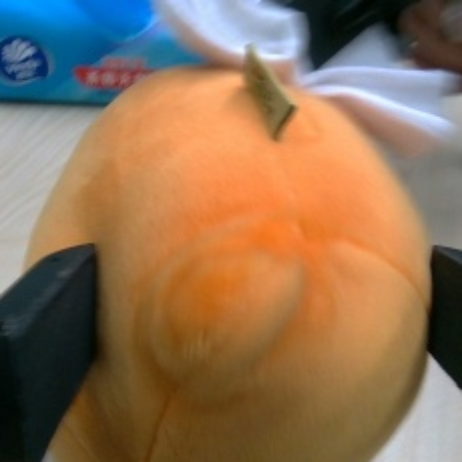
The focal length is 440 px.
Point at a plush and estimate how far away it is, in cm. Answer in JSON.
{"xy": [256, 234], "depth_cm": 7.7}
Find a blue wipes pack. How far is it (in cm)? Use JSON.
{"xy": [53, 51], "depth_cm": 25.7}
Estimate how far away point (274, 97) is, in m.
0.084
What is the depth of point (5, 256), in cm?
20.3
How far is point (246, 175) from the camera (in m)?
0.081
